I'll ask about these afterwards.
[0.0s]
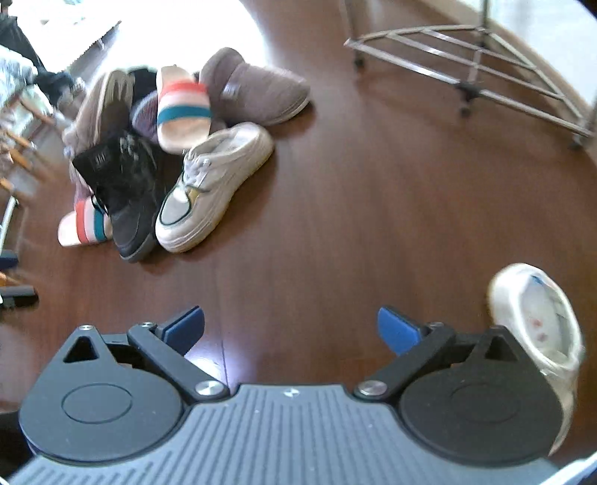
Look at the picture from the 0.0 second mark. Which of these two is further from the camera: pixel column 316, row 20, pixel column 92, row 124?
pixel column 316, row 20
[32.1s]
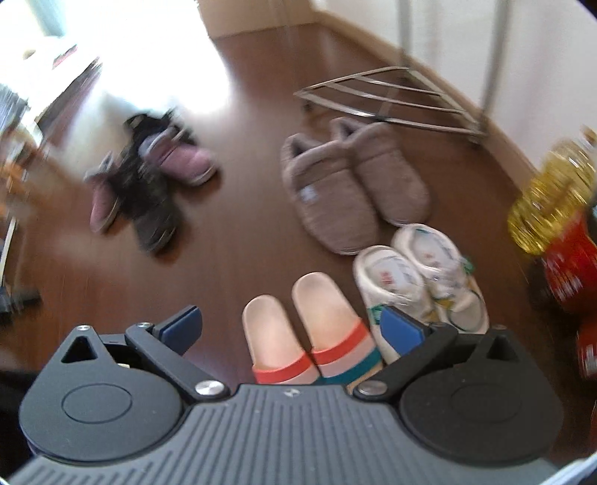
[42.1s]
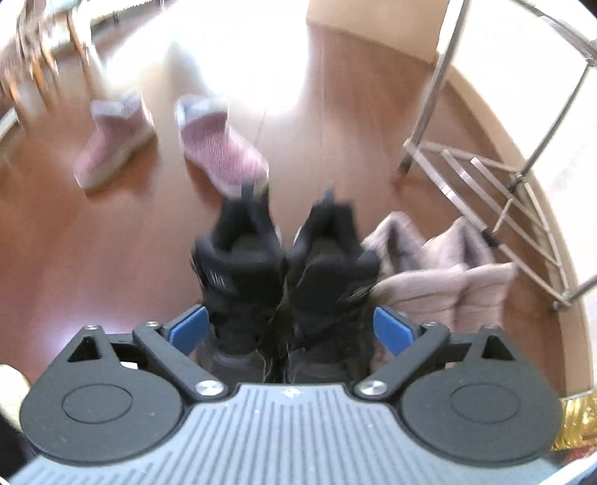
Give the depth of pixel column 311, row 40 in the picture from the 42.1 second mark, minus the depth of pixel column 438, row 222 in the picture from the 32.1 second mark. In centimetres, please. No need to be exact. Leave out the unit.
54
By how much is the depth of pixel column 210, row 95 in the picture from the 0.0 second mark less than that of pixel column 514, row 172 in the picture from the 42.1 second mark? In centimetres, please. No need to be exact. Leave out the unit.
12
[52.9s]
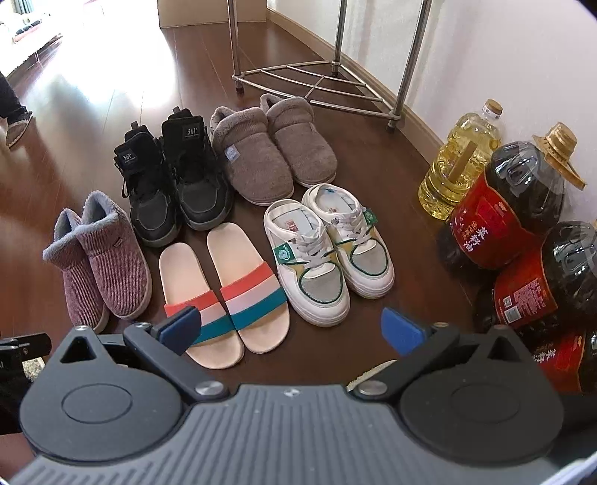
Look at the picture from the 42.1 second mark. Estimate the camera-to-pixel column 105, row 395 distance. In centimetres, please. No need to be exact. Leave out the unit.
5
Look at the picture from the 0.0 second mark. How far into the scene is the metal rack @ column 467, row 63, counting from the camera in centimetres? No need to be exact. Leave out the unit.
43
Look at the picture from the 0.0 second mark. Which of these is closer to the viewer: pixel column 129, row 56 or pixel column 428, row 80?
pixel column 428, row 80
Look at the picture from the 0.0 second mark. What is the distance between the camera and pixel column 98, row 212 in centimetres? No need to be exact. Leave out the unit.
46
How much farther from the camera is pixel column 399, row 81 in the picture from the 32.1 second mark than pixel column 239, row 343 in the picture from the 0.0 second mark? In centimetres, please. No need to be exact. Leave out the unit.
37
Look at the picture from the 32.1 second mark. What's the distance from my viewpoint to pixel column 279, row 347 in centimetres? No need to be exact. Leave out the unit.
44
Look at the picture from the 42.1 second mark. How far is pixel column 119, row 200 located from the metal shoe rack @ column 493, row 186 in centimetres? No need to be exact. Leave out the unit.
87
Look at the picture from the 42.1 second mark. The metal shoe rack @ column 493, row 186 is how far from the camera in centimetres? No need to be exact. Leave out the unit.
56
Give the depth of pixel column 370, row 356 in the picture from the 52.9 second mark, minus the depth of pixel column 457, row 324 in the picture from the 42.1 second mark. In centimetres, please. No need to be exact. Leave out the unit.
11
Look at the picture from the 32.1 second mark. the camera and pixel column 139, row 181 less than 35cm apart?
No
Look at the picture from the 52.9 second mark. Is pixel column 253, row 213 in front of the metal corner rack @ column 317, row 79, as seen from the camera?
Yes
